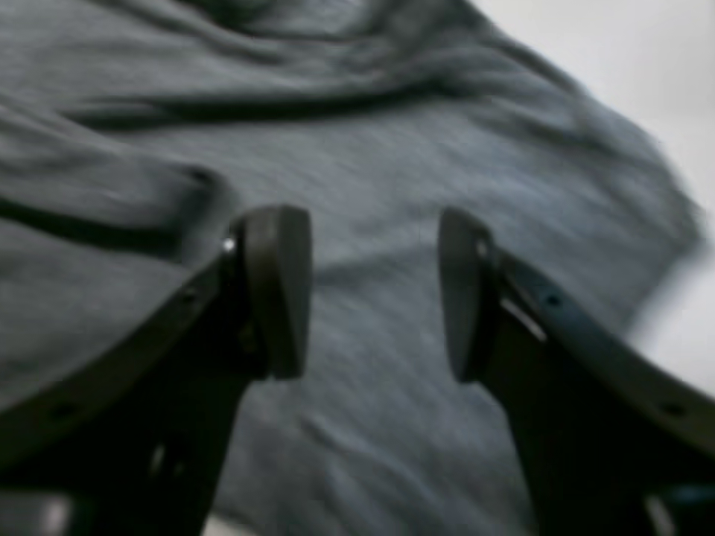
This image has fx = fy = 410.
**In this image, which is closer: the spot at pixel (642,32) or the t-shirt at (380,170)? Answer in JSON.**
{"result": "t-shirt at (380,170)"}

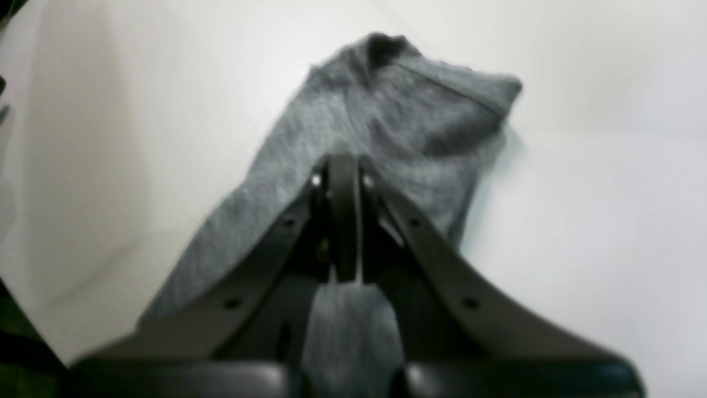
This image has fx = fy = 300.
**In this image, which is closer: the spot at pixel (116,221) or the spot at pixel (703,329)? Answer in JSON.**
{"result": "spot at pixel (703,329)"}

